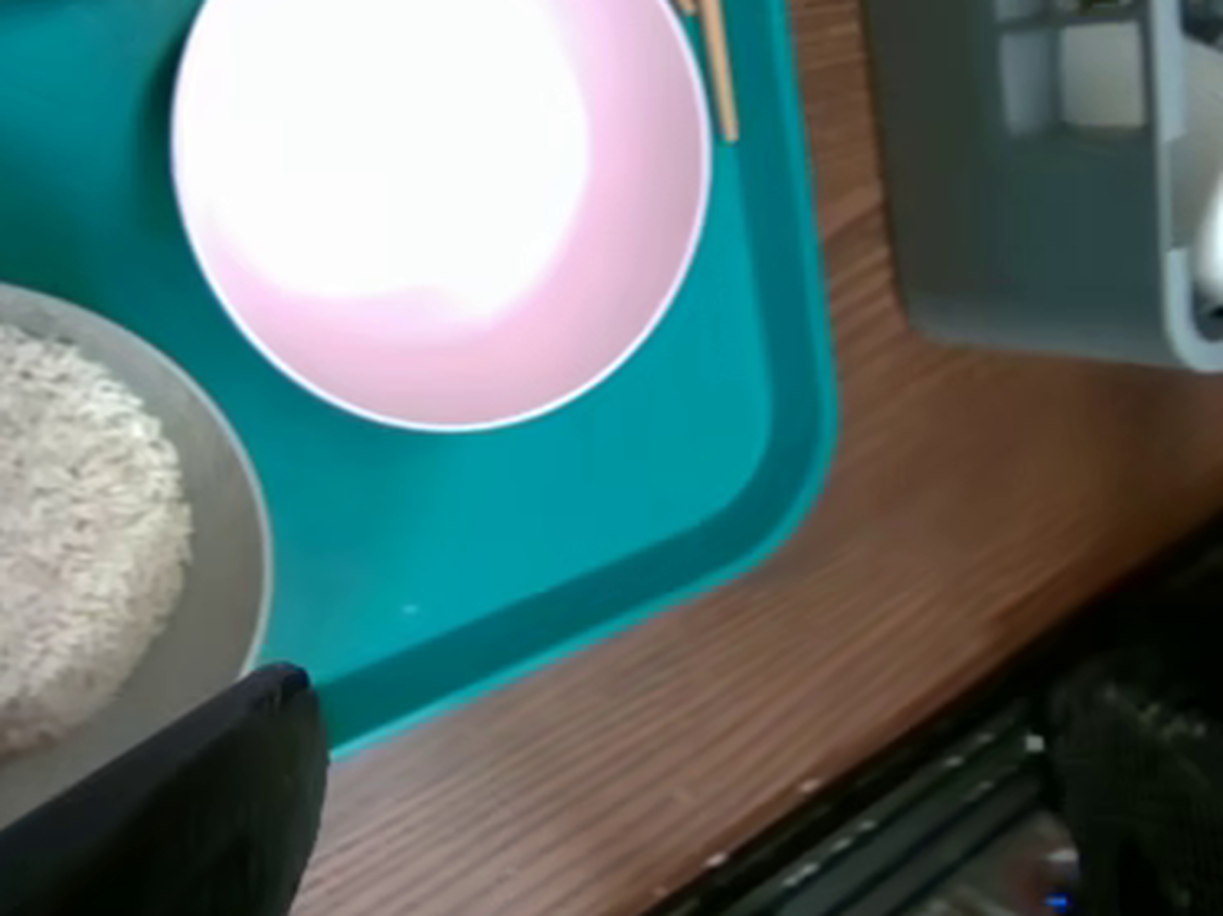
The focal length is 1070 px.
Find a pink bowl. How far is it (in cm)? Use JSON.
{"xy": [449, 142], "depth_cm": 26.5}
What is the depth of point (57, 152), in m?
0.228
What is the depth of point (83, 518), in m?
0.229
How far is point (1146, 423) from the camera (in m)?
0.451
